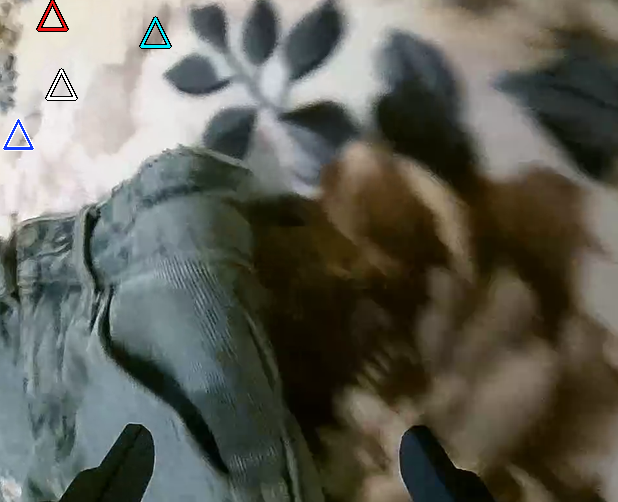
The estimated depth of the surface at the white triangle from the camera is 14.4 cm.
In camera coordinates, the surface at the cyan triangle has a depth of 11.9 cm.
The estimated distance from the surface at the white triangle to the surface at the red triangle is 4.9 cm.
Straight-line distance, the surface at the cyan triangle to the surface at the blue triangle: 10.7 cm.
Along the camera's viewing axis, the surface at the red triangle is 14.5 cm out.
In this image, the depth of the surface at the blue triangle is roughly 16.4 cm.
